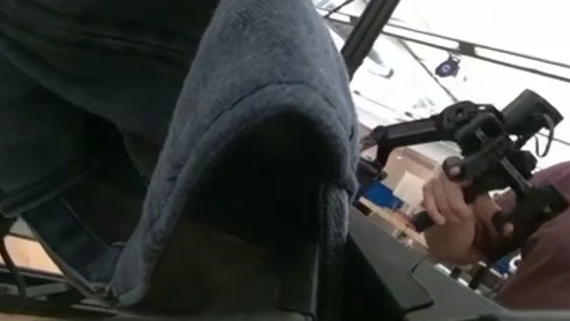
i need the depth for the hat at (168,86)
Its depth is about 134 mm.

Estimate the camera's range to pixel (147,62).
Roughly 130 mm from the viewpoint.

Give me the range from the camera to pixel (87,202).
Estimated at 149 mm.

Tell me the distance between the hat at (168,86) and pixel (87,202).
The distance is about 51 mm.

